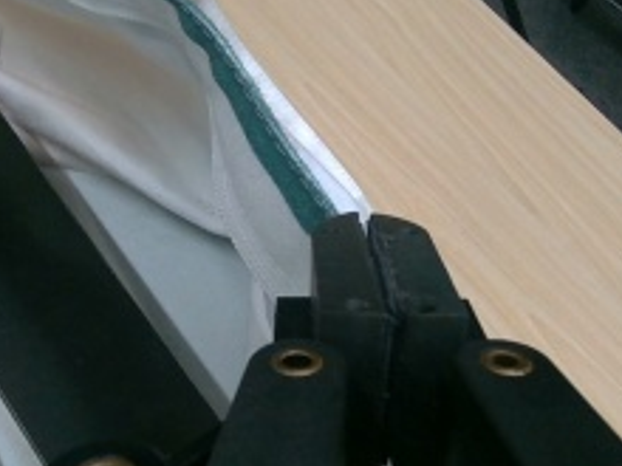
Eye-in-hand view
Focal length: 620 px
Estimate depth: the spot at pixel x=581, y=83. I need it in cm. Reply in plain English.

The z-distance from the camera to the spot at pixel x=581, y=83 is 148.4 cm.

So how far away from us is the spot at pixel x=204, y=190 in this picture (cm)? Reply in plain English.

The distance from the camera to the spot at pixel x=204, y=190 is 26.6 cm.

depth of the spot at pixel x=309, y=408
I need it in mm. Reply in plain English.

The z-distance from the camera to the spot at pixel x=309, y=408 is 65 mm.

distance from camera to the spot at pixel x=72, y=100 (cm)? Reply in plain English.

The camera is separated from the spot at pixel x=72, y=100 by 25.8 cm.

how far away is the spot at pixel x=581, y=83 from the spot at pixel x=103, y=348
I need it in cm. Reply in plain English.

The segment joining the spot at pixel x=103, y=348 and the spot at pixel x=581, y=83 has a length of 153.3 cm.

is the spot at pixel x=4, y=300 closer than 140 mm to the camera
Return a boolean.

false

